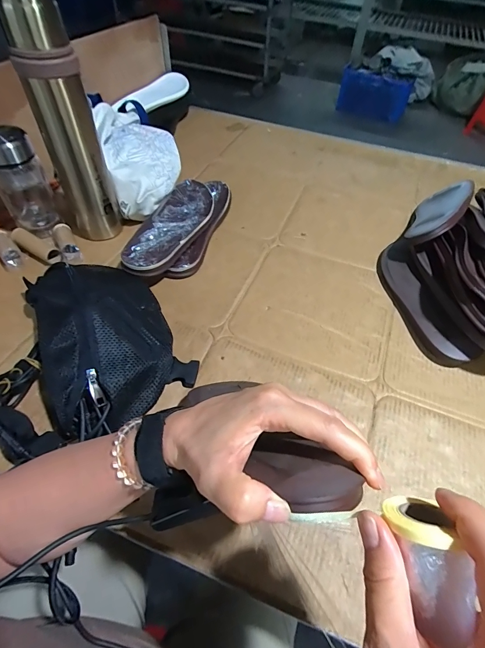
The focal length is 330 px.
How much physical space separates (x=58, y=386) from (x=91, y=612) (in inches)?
10.66

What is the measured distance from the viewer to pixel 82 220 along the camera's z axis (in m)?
0.603

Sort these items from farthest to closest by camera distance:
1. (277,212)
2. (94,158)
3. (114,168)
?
1. (277,212)
2. (114,168)
3. (94,158)

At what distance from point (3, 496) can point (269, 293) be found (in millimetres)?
424

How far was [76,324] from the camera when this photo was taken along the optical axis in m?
0.393

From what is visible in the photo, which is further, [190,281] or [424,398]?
[190,281]

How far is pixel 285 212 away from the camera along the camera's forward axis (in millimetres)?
705

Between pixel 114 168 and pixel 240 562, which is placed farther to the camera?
pixel 114 168

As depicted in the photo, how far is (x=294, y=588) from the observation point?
0.311 meters

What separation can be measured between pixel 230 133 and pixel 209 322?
2.225ft

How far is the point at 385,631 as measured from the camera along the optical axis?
140 mm

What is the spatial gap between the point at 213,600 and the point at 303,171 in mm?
845

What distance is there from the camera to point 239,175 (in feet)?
2.682

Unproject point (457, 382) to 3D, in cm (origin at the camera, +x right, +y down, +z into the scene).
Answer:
(30.5, 8.3, 45.6)

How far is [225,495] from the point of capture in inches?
6.96

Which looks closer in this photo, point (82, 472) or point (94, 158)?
point (82, 472)

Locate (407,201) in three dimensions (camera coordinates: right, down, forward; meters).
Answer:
(0.367, -0.269, 0.733)

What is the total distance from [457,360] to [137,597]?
0.548 meters

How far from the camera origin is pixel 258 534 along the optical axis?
341mm

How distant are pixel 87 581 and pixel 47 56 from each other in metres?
0.643

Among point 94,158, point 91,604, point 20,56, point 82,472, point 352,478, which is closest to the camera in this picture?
point 352,478

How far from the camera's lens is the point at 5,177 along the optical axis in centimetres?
54.3

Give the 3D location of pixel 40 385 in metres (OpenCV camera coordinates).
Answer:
(-0.260, 0.080, 0.435)
